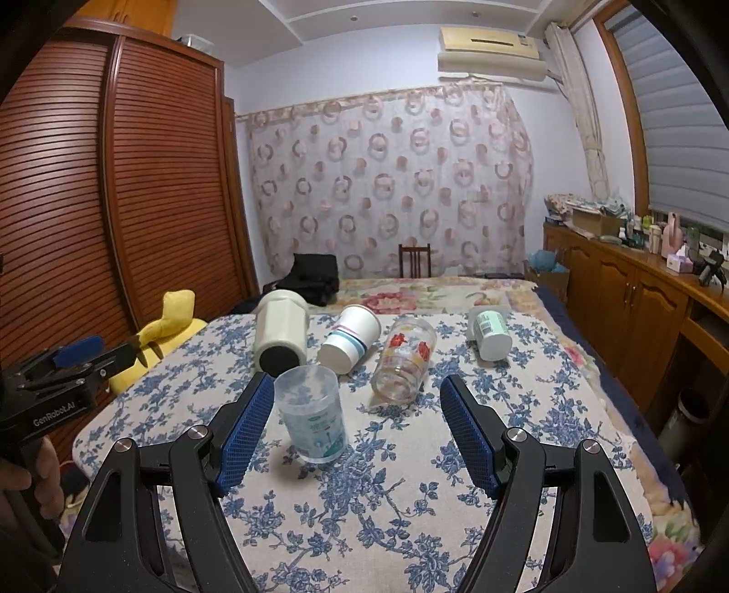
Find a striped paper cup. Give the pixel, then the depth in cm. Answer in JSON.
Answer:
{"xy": [351, 339], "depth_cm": 35.2}

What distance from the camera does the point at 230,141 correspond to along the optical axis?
1.363m

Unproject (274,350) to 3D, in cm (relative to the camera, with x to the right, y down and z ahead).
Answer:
(-10.1, 5.9, 33.0)

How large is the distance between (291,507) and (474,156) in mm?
2195

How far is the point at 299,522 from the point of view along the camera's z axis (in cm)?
16.8

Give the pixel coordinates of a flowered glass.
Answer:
(402, 361)

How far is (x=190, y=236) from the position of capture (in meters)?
1.016

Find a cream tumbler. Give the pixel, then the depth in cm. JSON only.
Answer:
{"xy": [280, 337], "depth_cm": 33.2}

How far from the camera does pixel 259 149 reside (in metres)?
2.014

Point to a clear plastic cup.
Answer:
(311,417)

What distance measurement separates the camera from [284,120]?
1892 mm

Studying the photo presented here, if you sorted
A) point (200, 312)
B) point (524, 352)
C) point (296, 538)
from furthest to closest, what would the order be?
point (200, 312) > point (524, 352) > point (296, 538)

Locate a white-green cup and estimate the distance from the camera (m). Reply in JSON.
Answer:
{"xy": [490, 333], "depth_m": 0.327}

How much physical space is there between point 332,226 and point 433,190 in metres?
0.836

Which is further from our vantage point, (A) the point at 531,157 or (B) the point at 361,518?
(A) the point at 531,157

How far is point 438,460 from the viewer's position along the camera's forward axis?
0.708ft

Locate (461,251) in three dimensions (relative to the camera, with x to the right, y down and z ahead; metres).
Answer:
(0.802, -0.395, 2.035)

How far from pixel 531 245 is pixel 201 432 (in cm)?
236.4

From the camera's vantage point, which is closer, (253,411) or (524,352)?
(253,411)

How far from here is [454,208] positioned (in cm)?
192.7

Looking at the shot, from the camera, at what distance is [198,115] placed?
0.938 metres

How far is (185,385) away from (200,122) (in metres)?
1.243

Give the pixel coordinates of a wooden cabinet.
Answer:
(639, 297)
